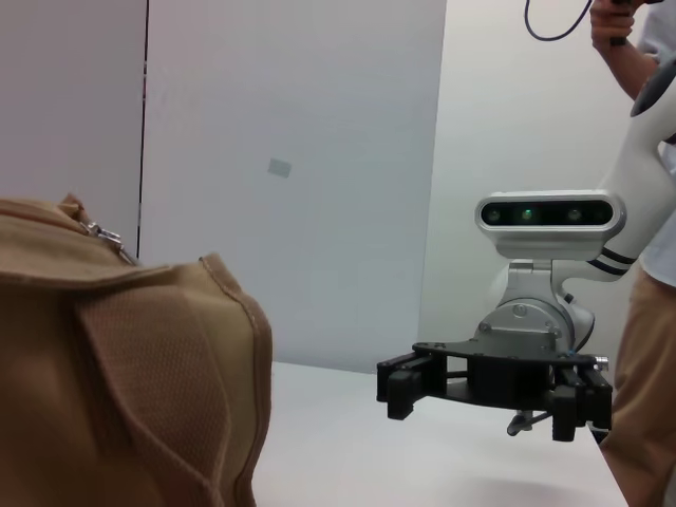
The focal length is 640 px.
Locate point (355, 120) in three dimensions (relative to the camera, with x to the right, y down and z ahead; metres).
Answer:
(0.034, -0.191, 0.907)

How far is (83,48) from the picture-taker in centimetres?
77.9

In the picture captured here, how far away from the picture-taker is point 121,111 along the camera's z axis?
2.900 feet

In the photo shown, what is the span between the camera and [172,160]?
37.68 inches

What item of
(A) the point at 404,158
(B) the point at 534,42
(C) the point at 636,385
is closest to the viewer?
(A) the point at 404,158

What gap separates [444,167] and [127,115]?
120.4cm

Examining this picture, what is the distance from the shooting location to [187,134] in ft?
3.100

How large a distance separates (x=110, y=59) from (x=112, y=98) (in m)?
0.050

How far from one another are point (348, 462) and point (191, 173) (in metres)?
0.513

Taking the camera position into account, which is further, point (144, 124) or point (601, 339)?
point (601, 339)

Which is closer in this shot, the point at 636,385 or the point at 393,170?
the point at 393,170

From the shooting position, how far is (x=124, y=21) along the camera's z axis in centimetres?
86.1

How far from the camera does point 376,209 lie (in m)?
0.926

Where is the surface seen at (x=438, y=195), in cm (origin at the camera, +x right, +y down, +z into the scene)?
(32.5, -18.3, 194.2)

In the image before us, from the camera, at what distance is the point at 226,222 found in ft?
3.163

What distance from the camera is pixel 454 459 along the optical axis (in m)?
0.647

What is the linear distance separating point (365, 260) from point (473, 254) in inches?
42.36
